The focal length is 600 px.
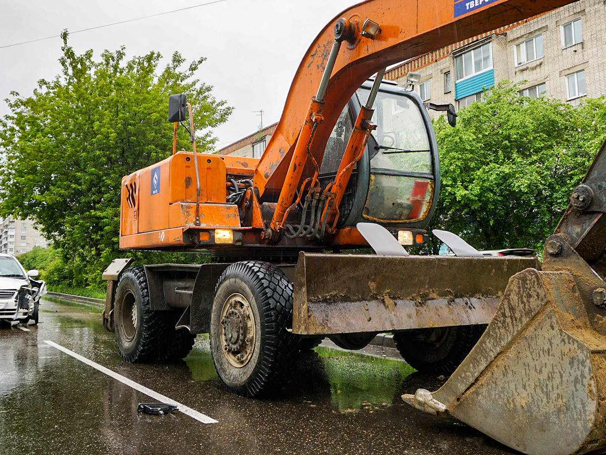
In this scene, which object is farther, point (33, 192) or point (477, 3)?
point (33, 192)

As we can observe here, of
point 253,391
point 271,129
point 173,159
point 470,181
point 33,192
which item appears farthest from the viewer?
point 271,129

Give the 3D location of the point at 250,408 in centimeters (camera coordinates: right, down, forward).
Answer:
(-44, 151, 504)

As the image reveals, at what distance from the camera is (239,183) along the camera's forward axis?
22.9 ft

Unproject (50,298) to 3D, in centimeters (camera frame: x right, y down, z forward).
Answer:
(-1169, 327, 2756)

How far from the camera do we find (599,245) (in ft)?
12.0

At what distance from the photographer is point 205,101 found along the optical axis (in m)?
24.1

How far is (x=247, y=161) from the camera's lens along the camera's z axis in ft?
24.2

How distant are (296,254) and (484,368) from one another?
3480 mm

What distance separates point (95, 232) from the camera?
2174 cm

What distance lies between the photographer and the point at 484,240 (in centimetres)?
1661

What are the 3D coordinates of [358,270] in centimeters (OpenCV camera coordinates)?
(45, 35, 491)

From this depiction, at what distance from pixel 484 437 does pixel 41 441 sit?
303 cm

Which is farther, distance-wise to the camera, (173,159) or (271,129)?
(271,129)

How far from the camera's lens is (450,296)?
536cm

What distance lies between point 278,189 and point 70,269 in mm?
26337

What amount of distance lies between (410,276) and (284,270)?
120 cm

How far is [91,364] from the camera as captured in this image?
758cm

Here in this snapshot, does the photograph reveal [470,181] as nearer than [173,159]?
No

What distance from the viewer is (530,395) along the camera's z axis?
347 centimetres

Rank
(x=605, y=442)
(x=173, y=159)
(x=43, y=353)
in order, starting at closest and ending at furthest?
(x=605, y=442) < (x=173, y=159) < (x=43, y=353)

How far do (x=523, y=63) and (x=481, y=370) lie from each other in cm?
2641

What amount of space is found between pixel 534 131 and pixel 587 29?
11.0 m
